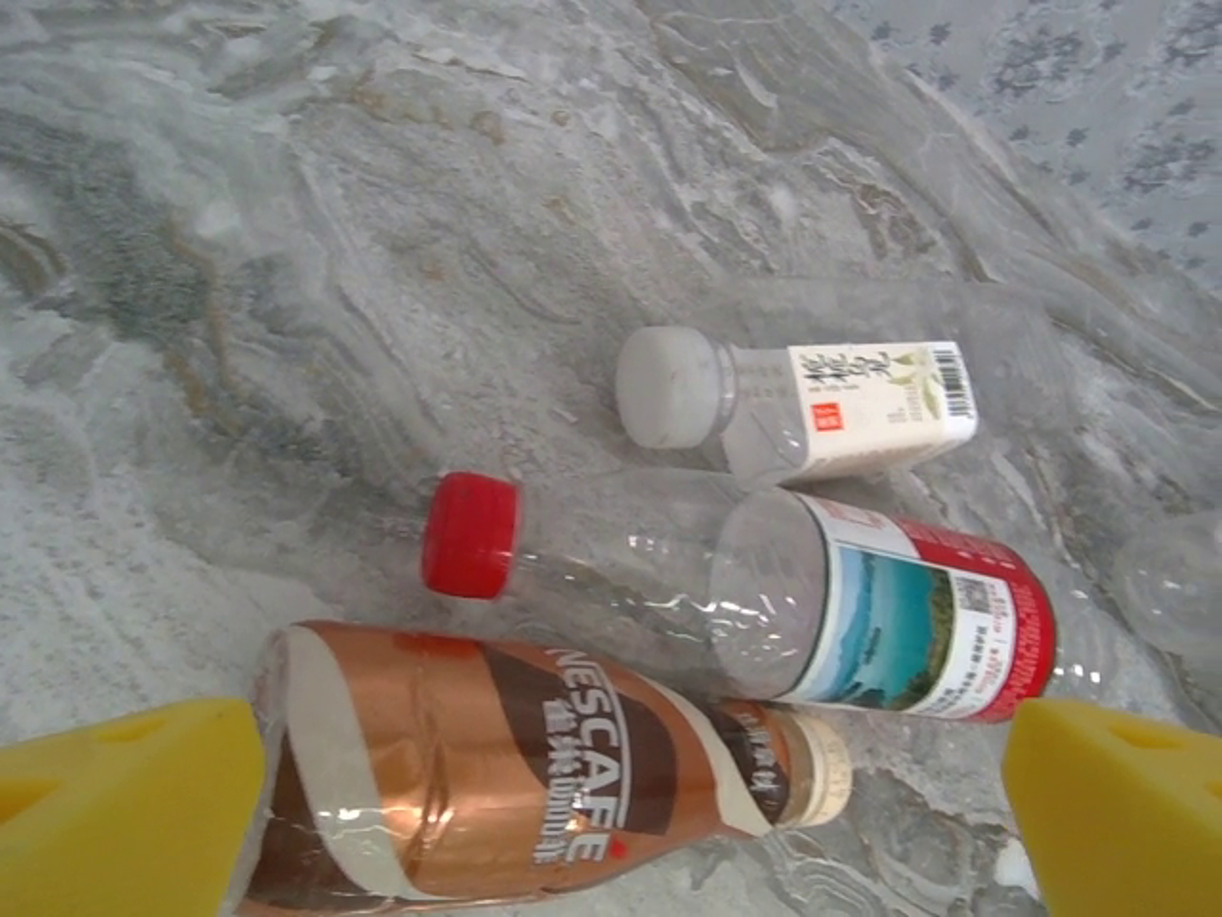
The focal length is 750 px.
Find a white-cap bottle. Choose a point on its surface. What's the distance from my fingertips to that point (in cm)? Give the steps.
Where the fingertips would meet: pixel (630, 741), depth ≈ 9.3 cm
White-cap bottle: pixel (812, 411), depth ≈ 24.2 cm
Ahead = object depth − fingertip depth = 24.2 − 9.3 = 14.9 cm
Right of the fingertips ≈ 6.1 cm
Down from the fingertips ≈ -5.0 cm
Distance = √(ahead² + right² + down²) = √(14.9² + 6.1² + (-5.0)²) = 16.9 cm
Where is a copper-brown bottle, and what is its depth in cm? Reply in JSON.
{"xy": [451, 772], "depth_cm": 14.6}
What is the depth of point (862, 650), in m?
0.20
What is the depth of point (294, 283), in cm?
23.3
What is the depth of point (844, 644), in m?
0.20
